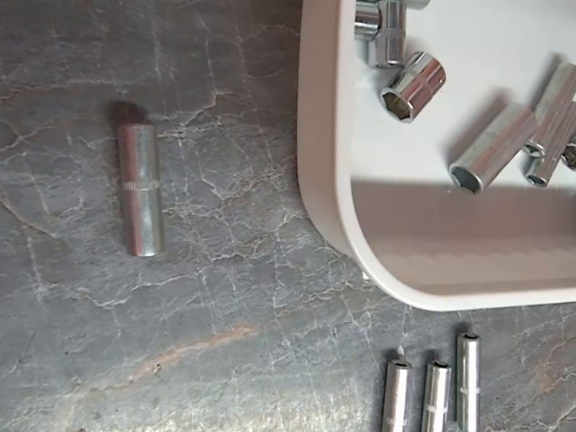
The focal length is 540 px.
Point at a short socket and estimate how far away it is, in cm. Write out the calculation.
Pixel: (414, 86)
Edges: (390, 113), (437, 61)
Span in the image = √((437 - 390)² + (113 - 61)²) = 70 px
True span ≈ 3.1 cm
Distance = focal length × true span / span in the image = 540 × 3.1 / 70 = 23.9 cm
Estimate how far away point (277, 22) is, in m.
0.235
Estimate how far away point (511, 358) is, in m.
0.302
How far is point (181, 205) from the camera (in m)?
0.225
